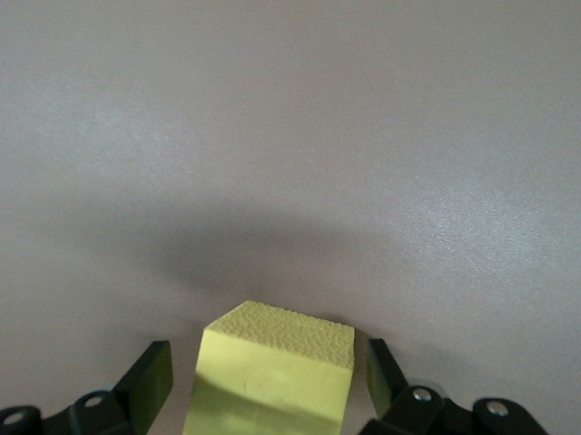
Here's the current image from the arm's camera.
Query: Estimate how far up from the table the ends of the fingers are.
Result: 0.024 m
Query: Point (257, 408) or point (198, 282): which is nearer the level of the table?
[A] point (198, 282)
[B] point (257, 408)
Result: A
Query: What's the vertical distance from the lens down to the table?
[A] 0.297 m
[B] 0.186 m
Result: B
